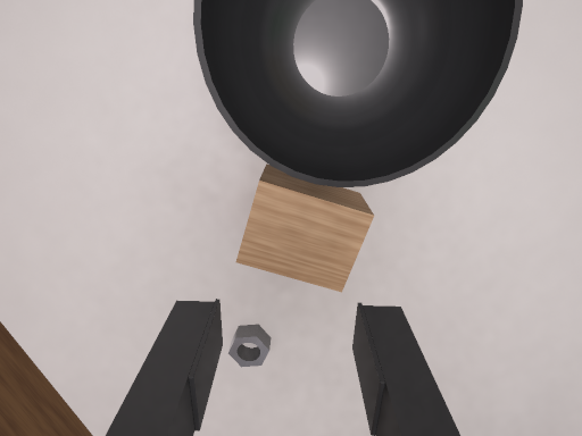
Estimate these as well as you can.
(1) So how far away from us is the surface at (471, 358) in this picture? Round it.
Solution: The z-distance from the camera to the surface at (471, 358) is 25 centimeters.
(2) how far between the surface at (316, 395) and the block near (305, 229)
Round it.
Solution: The real-world distance between the surface at (316, 395) and the block near (305, 229) is approximately 17 centimeters.
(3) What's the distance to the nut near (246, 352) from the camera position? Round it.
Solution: The nut near (246, 352) sits 25 centimeters from the camera.
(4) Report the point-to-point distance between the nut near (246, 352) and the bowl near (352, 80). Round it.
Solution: distance from the nut near (246, 352) to the bowl near (352, 80) is roughly 20 centimeters
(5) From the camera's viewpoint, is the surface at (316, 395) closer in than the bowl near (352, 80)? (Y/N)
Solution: N
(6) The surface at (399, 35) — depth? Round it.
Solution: From where the picture was taken, the surface at (399, 35) is about 18 centimeters away.
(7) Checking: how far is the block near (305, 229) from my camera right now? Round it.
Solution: The block near (305, 229) lies at roughly 18 centimeters from the camera.
